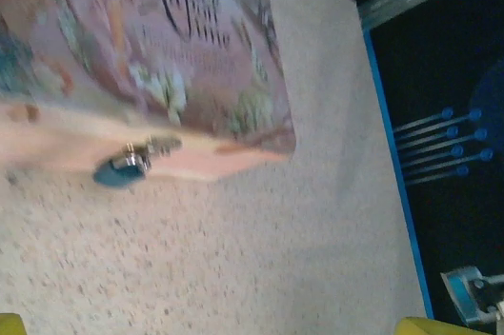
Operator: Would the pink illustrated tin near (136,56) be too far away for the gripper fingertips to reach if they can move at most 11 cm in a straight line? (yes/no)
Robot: Yes
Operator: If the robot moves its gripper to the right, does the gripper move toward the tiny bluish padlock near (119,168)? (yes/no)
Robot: No
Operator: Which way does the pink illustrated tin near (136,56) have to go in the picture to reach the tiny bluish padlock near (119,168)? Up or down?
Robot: Down
